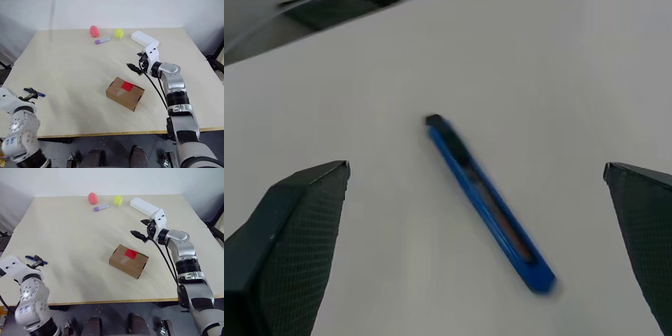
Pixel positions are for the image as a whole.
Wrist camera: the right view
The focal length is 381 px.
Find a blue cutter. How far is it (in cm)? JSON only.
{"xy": [490, 203], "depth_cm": 19.7}
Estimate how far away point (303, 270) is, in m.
0.071
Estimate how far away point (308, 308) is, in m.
0.074
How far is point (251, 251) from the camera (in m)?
0.060
